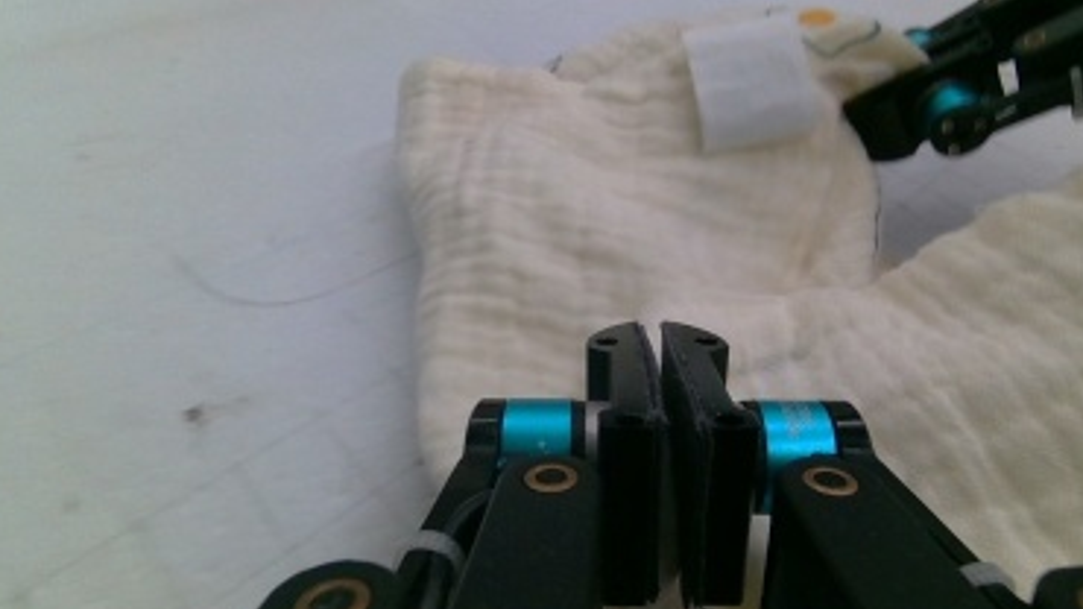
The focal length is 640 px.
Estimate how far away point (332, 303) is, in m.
0.168
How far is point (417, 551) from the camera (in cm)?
6.6
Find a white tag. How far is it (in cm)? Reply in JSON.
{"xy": [759, 92], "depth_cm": 17.4}
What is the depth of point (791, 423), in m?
0.083
